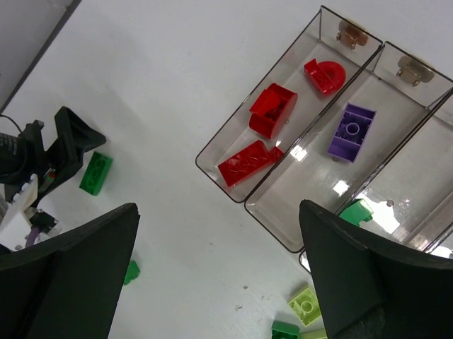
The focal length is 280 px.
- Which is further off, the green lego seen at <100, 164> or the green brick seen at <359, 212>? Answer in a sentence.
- Checking the green lego seen at <100, 164> against the green brick seen at <359, 212>, the farther from the camera turns out to be the green lego.
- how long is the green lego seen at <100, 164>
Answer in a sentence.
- Based on the photo, the length of the green lego seen at <100, 164> is estimated at 6.2 centimetres.
